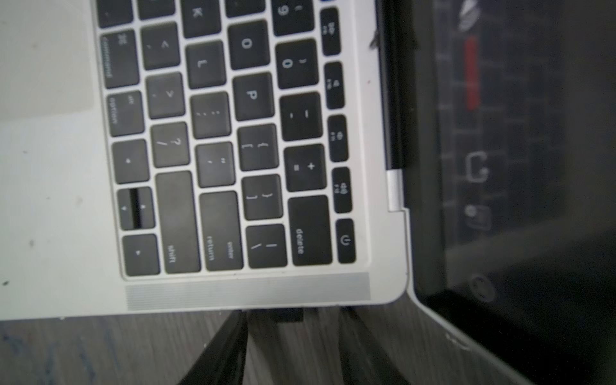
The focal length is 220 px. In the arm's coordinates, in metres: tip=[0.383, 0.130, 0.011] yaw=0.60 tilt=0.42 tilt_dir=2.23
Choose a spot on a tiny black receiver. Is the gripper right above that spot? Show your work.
Tiny black receiver: at (286, 316)
Spot straight below the gripper: (297, 317)
Error right in the image: about -0.006 m
Error up in the image: about 0.003 m
Image right, in the arm's axes = (cos(yaw), sin(yaw)) = (cos(0.60), sin(0.60)) = (0.825, 0.565)
Image up, in the arm's axes = (-sin(yaw), cos(yaw)) = (-0.565, 0.825)
Move = error right * image right + error up * image up = -0.006 * (0.825, 0.565) + 0.003 * (-0.565, 0.825) = (-0.007, -0.001) m
Goal = tip + move = (0.383, 0.130) + (-0.007, -0.001) = (0.376, 0.129) m
Length of the move = sqrt((-0.007)^2 + (-0.001)^2) = 0.007 m
Lined up (within 0.02 m)? 0.007 < 0.02, so yes
